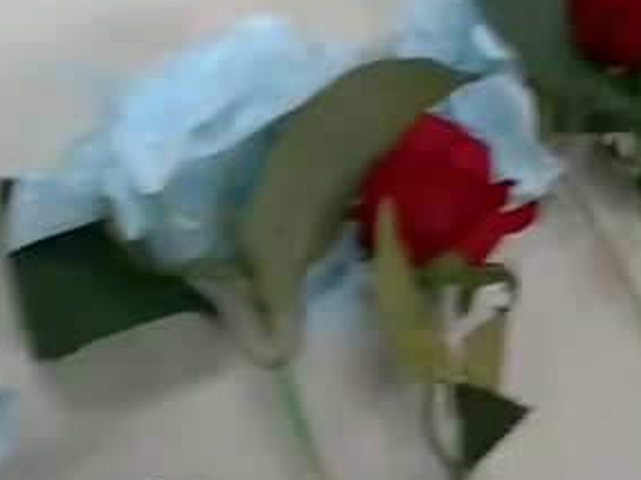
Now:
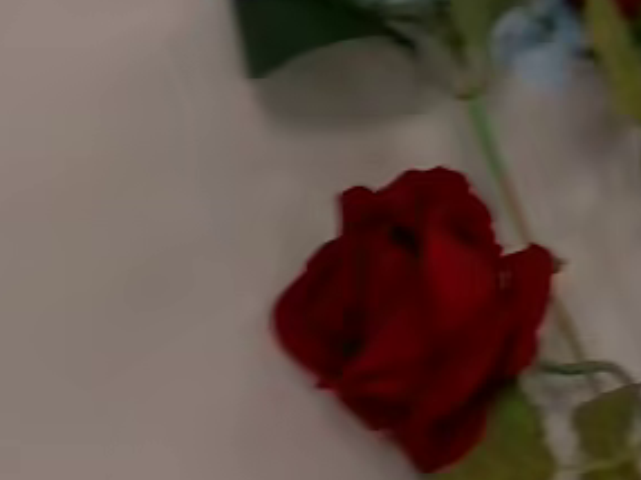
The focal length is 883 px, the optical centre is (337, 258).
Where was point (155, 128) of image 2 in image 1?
out of view
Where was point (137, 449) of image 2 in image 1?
out of view
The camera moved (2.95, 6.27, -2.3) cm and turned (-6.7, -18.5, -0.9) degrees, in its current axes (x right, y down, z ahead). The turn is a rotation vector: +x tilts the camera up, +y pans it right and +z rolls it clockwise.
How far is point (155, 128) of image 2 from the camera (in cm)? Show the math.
Match in image 1: out of view, so can't triangulate
Estimated depth: about 32.5 cm
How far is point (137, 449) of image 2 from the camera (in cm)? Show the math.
Match in image 1: out of view, so can't triangulate
Estimated depth: about 28.7 cm
